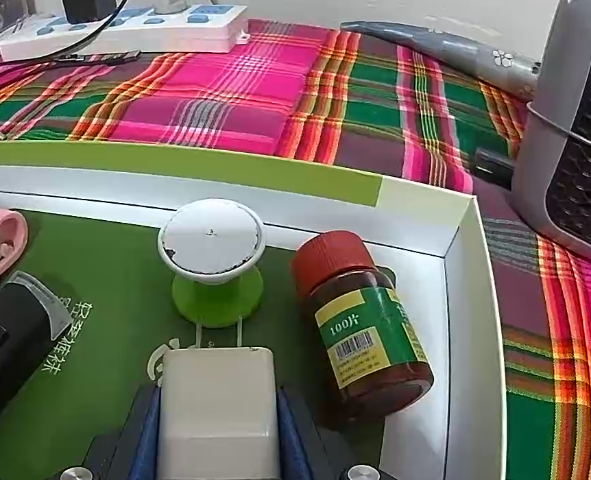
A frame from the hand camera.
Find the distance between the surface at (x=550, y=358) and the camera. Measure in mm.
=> That's 148 millimetres.
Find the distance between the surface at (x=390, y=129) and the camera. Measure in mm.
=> That's 252 millimetres.
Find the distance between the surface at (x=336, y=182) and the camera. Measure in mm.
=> That's 159 millimetres.
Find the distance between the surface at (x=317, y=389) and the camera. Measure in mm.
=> That's 131 millimetres.
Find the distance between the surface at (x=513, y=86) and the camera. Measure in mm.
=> That's 315 millimetres.
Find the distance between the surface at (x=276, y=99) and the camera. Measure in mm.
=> That's 274 millimetres.
